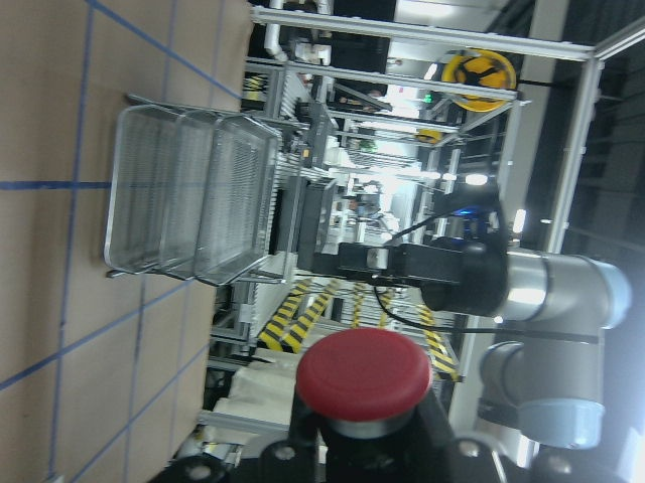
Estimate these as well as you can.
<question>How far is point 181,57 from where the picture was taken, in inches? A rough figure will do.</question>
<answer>It's about 35 inches away.</answer>
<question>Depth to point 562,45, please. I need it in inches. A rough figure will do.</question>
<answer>Close to 47 inches.</answer>
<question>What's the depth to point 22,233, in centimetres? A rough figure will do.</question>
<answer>That's 55 centimetres.</answer>
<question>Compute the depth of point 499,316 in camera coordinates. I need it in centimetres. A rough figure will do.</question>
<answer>46 centimetres, roughly.</answer>
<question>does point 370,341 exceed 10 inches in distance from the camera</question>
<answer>No.</answer>
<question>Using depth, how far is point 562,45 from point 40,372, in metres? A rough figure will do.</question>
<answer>About 1.33 metres, straight-line.</answer>
